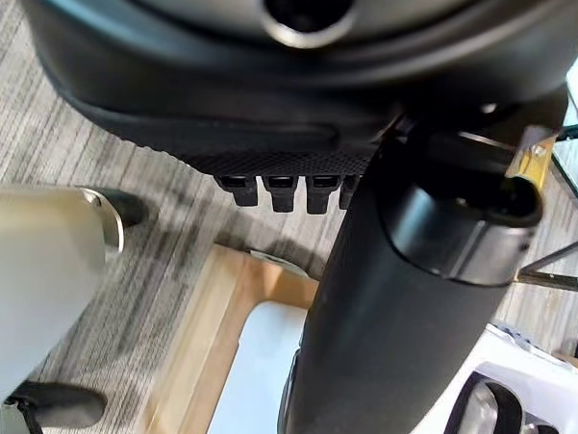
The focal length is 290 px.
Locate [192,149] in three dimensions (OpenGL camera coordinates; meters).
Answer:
(-0.022, 0.016, -0.071)

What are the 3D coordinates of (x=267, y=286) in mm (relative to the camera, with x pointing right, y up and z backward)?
(-33, -107, -445)

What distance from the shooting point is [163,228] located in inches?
20.41

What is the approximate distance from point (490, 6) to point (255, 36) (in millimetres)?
32

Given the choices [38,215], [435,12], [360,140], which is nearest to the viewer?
[435,12]

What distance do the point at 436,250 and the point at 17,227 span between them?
192 mm

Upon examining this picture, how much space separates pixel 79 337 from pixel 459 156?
1.937ft

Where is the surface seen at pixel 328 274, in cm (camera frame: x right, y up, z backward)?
(1.2, -1.7, -8.7)

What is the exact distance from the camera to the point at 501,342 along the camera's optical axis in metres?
0.21

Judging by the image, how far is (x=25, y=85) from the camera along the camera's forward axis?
44.5cm

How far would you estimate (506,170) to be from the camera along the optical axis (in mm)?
61

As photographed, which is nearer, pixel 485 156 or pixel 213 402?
pixel 485 156

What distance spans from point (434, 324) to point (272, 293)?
392mm

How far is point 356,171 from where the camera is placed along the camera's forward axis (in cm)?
10.3

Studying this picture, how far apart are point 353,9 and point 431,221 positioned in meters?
0.04

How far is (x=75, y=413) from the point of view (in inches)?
18.37

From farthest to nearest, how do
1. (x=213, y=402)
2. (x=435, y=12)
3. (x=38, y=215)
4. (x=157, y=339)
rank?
1. (x=157, y=339)
2. (x=213, y=402)
3. (x=38, y=215)
4. (x=435, y=12)

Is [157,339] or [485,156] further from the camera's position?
[157,339]

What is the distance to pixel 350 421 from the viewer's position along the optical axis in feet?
0.29

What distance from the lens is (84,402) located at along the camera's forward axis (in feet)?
1.54

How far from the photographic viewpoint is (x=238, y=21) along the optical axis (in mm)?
43

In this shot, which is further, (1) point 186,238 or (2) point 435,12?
(1) point 186,238

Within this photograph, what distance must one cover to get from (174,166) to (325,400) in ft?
1.65
